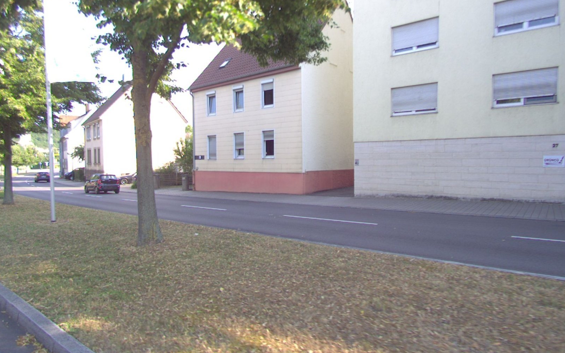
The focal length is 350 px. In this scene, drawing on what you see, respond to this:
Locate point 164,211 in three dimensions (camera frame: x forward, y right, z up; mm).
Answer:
(13095, -4482, -1315)

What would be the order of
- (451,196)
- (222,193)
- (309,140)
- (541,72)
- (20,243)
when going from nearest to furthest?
(20,243) < (541,72) < (451,196) < (309,140) < (222,193)

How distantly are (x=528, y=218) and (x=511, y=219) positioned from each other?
53 cm

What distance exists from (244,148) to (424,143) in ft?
34.1

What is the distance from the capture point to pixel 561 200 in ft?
42.2

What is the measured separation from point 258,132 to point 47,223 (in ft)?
42.2

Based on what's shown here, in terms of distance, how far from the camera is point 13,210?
1242 centimetres

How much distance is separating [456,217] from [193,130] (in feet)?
59.0

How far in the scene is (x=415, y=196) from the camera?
15.7m

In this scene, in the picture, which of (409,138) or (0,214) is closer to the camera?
(0,214)

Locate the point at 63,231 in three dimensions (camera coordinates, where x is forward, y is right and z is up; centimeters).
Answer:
(802, -518, -126)

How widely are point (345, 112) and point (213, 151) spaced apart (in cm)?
898

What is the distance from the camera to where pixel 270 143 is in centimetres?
2309

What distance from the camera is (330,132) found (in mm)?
21155

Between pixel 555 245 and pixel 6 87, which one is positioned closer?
pixel 555 245

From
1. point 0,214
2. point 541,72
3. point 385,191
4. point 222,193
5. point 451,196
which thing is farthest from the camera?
point 222,193

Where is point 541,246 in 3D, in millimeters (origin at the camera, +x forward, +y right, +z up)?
(6882, 4828, -1259)

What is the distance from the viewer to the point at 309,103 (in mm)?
19326

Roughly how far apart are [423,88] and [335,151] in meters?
7.24

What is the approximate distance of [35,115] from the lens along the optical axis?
1242cm

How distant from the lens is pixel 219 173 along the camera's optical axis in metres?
22.8

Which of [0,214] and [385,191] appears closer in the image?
[0,214]

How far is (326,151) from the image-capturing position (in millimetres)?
20754
